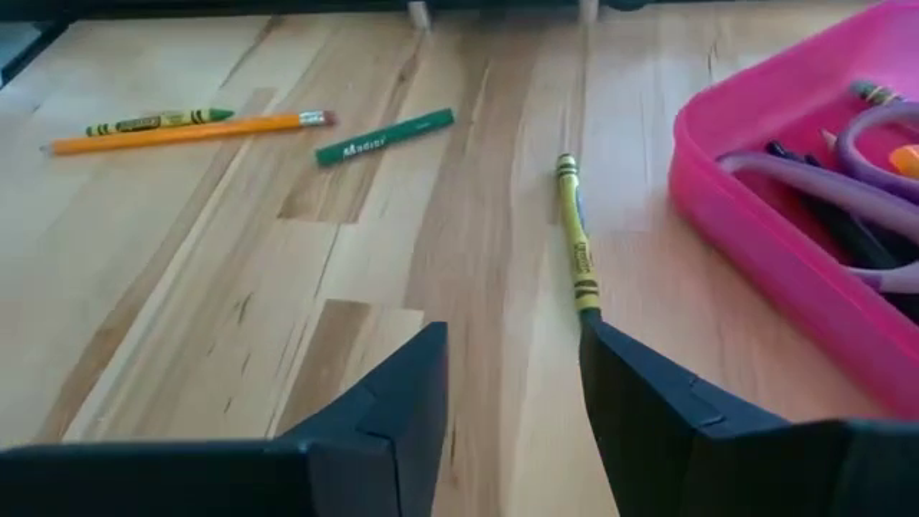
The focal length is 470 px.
For the yellow-green crayon at (576, 252) versus the green pencil at (385, 138), the item nearer the tool tip is the yellow-green crayon.
Reaching the short green crayon at (158, 122) means the fingers travel 196 mm left, 36 mm up and 194 mm forward.
Along the tool axis, the orange pencil at (187, 132) sits beyond the tool tip by 185 mm.
Depth aside, aligning with the purple-handled scissors needs a move of 136 mm right and 26 mm up.
